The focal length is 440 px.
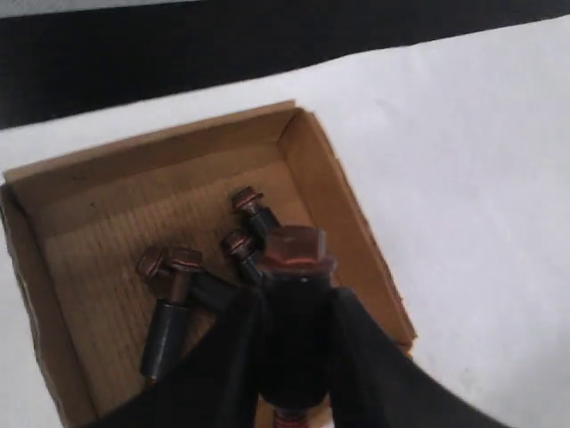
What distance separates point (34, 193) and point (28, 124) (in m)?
0.044

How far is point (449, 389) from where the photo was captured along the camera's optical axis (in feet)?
0.900

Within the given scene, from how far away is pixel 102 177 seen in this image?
0.215m

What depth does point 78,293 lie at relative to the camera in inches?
8.10

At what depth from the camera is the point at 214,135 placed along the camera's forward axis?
0.756 ft

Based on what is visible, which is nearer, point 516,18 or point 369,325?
point 369,325

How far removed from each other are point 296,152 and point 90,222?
117 mm

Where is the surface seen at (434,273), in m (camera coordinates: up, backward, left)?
(-0.052, -0.290, -0.097)

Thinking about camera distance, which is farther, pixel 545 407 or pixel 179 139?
pixel 545 407

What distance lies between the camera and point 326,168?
0.242m

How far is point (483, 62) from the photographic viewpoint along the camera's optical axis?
352mm

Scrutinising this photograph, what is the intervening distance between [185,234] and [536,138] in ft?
0.953

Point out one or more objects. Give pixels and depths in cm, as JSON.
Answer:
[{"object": "box", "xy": [343, 209], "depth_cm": 24.0}]

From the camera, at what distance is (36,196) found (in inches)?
7.75

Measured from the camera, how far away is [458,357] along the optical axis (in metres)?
0.282

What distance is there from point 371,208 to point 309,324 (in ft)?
0.623

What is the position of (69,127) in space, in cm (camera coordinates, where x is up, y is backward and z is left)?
(3.4, -22.3, 10.9)

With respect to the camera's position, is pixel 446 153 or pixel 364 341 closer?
pixel 364 341
